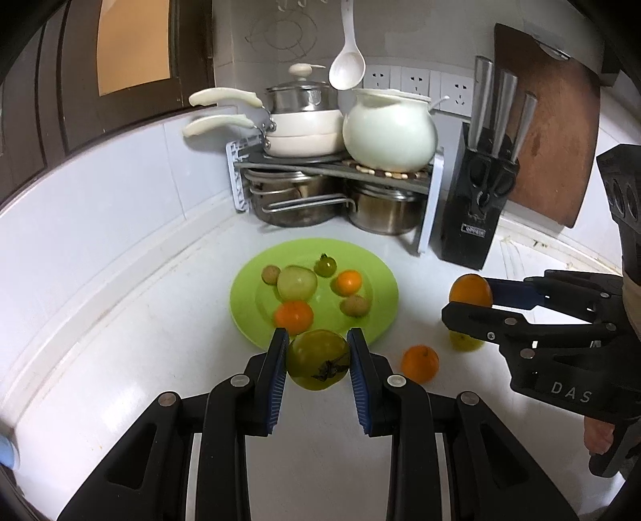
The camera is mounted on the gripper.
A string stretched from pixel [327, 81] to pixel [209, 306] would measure 0.446 m.
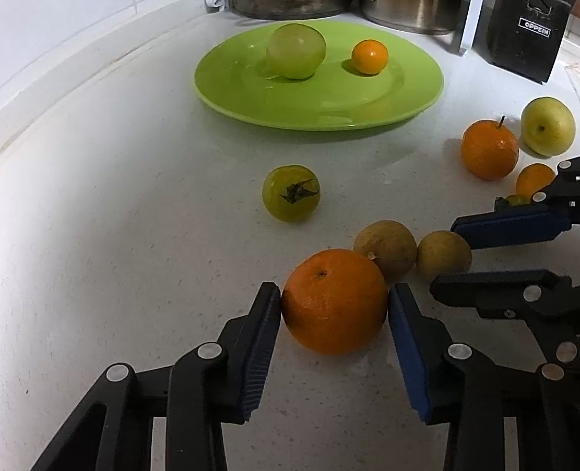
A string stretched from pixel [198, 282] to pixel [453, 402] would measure 0.126 m.
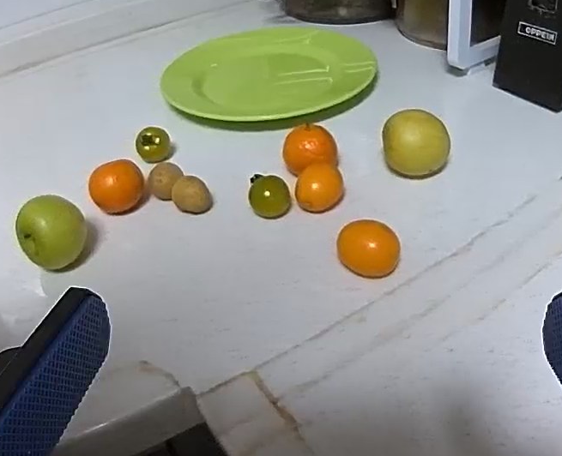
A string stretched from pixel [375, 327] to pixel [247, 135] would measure 0.230 m.
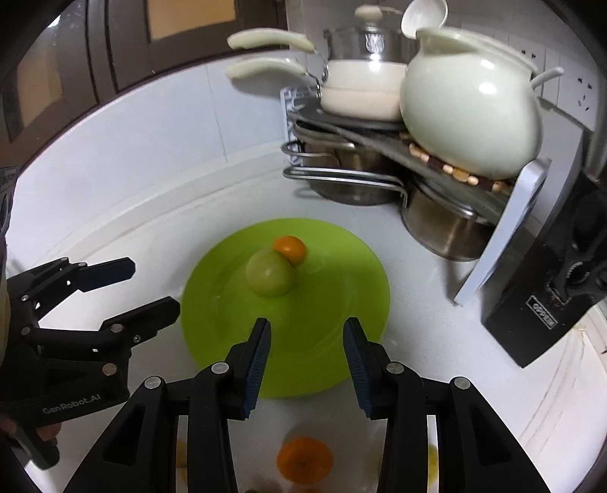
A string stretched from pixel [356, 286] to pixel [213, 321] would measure 0.153 m.
